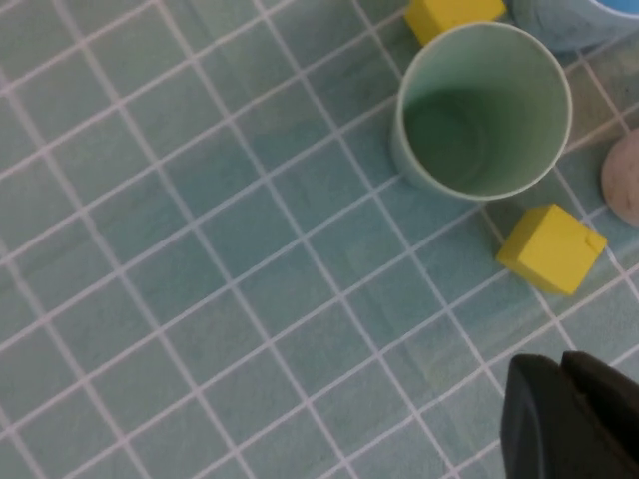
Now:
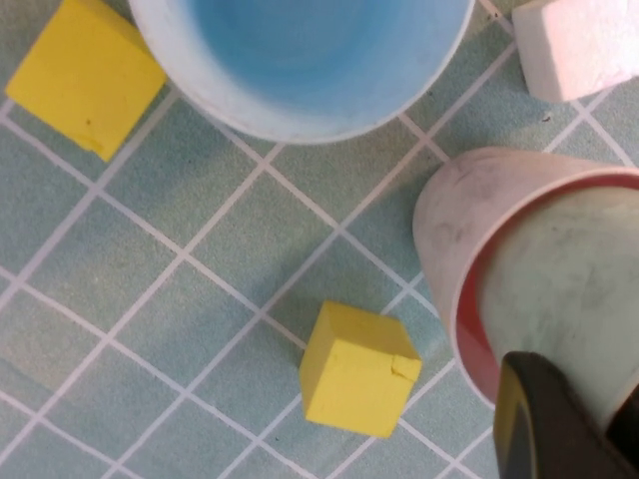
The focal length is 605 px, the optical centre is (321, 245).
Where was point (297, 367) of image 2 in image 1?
[494, 254]
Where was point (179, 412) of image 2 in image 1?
[399, 265]
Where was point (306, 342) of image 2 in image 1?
[505, 239]
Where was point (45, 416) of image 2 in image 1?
[308, 238]
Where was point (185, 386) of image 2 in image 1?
[411, 245]
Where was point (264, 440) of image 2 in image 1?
[453, 309]
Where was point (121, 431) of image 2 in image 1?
[354, 267]
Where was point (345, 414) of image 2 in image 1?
[546, 265]
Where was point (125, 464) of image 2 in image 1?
[347, 295]
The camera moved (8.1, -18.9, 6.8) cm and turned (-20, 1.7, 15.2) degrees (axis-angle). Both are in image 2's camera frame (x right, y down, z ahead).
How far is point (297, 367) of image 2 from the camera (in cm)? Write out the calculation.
In image 1: (494, 254)
Lens distortion: small
Corrected for the turn = (494, 254) rotated by (20, -1.7, -15.2) degrees = (453, -10)
Disparity in y = -10 - 367 = -377 px
Pixels from centre = -10 - 245 = -255 px
Depth = (focal length × move down - pixels from centre × move ahead) / disparity = (605 × (-18.9) - (-255) × 6.8) / (-377) = (-11434.5 - (-1734)) / (-377) = -9700.5 / (-377) = 25.7 cm
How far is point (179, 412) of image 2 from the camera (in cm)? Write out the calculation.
In image 1: (399, 265)
Lens distortion: small
Corrected for the turn = (399, 265) rotated by (20, -1.7, -15.2) degrees = (358, 30)
Disparity in y = 30 - 412 = -382 px
Pixels from centre = 30 - 245 = -215 px
Depth = (focal length × move down - pixels from centre × move ahead) / disparity = (605 × (-18.9) - (-215) × 6.8) / (-382) = (-11434.5 - (-1462)) / (-382) = -9972.5 / (-382) = 26.1 cm
